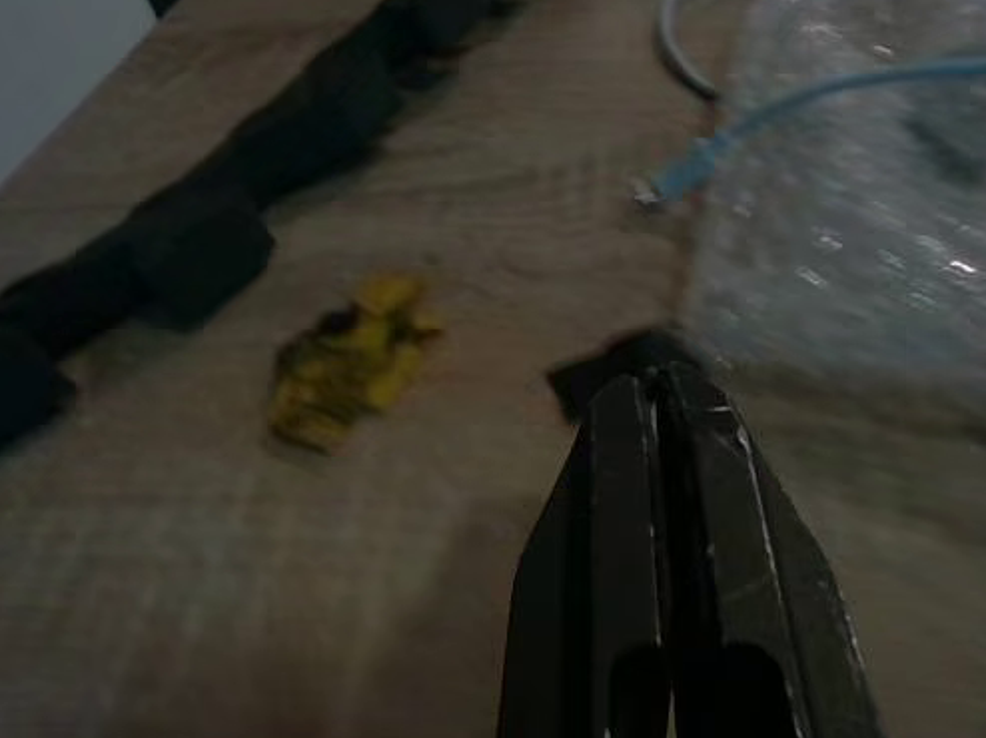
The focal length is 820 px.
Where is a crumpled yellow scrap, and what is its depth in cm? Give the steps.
Location: (350, 366)
Opposite edges: (269, 430), (426, 306)
Size in pixels = √((426 - 269)² + (430 - 306)²) = 200 px
Actual size ≈ 4.5 cm
Depth = focal length · actual size / size in pixels = 820 · 4.5 / 200 = 18.4 cm
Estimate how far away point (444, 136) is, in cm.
24.9
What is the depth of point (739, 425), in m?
0.085
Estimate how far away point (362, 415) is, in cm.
17.0
